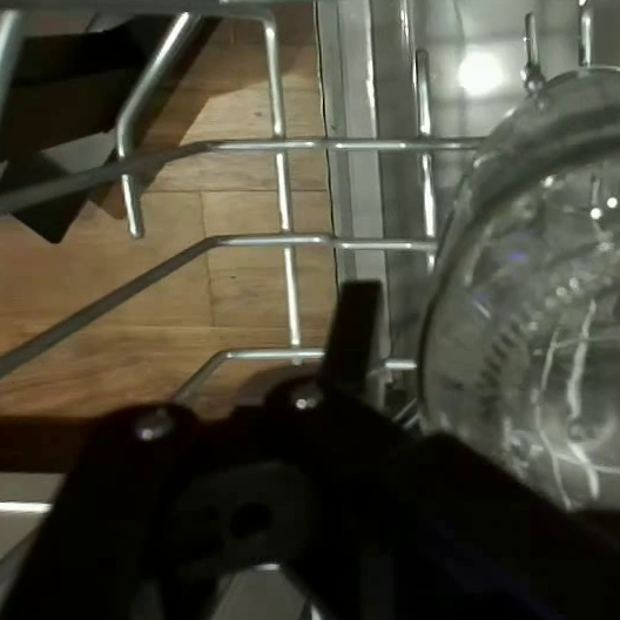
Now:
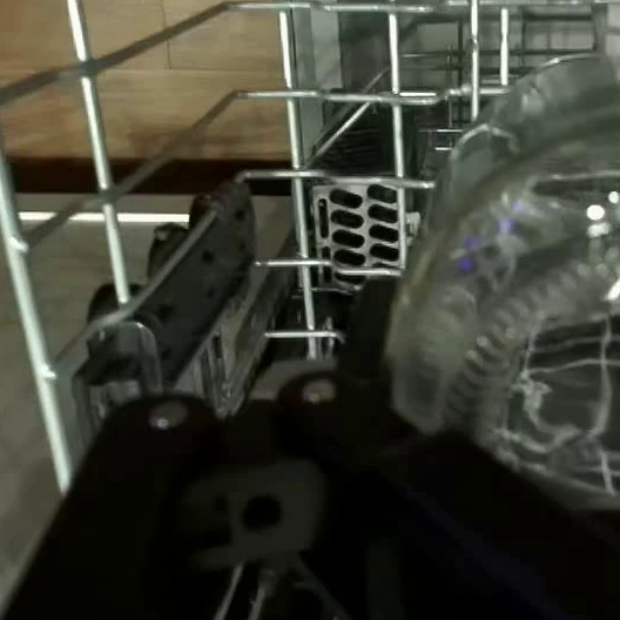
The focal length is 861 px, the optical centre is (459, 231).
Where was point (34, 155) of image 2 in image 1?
[69, 414]
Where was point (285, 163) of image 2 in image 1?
hidden
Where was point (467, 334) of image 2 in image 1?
moved
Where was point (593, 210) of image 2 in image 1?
moved
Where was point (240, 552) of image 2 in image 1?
on the gripper
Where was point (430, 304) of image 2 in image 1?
moved
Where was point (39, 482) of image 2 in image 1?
out of view
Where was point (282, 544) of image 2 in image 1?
on the gripper
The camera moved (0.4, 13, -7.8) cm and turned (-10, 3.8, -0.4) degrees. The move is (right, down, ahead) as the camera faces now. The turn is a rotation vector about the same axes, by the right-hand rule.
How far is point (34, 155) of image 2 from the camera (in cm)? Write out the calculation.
In image 1: (69, 414)
Lens distortion: small
Corrected for the turn = (69, 414) rotated by (10, -3.8, 0.4) degrees = (6, 261)
Parallax in y = 261 - 155 = 106 px
Pixels from centre = 261 - 231 = 30 px
Depth = (focal length · move down - pixels from centre · move ahead) / parallax = (861 · 13 - 30 · (-7.8)) / 106 = (11193 - (-234)) / 106 = 11427 / 106 = 107.8 cm
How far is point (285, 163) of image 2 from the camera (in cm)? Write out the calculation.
In image 1: hidden, so can't triangulate
Depth by eye ≈ 107.2 cm
